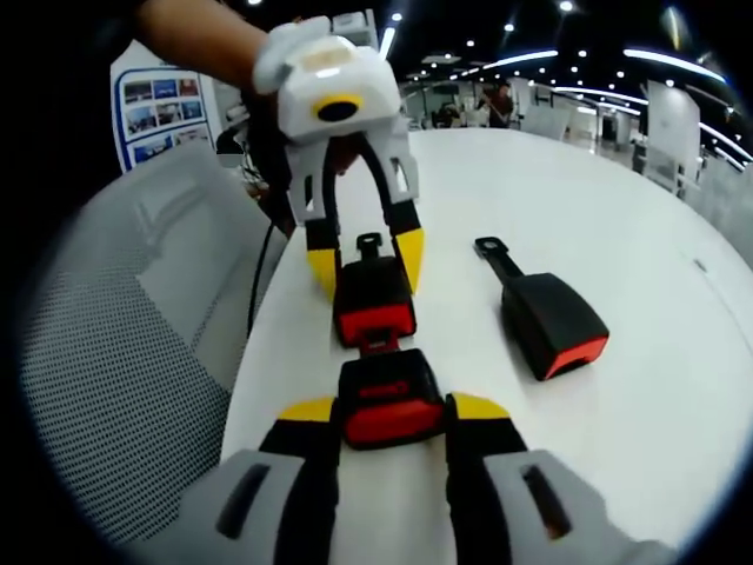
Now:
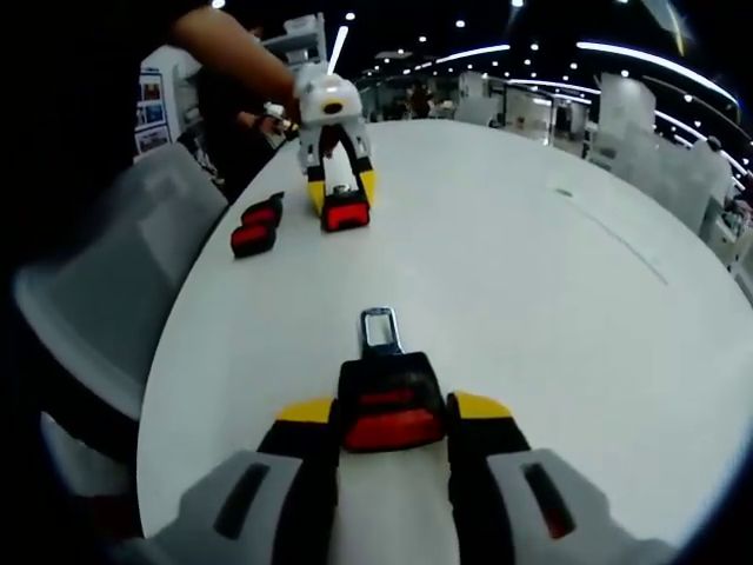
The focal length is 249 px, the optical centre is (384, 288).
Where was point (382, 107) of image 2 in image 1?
[431, 113]
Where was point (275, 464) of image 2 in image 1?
on the gripper
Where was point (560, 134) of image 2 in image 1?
[607, 145]
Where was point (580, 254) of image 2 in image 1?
out of view
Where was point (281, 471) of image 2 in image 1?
on the gripper
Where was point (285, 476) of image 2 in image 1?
on the gripper
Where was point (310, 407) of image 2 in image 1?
on the gripper
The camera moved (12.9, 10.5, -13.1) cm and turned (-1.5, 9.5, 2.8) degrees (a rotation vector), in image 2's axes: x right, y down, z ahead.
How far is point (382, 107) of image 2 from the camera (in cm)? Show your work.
Match in image 1: (431, 113)
Lens distortion: too large to triangulate
Depth ≈ 503.5 cm
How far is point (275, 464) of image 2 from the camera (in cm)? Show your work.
Match in image 1: it moves with the camera, so can't triangulate
Depth ≈ 5.3 cm
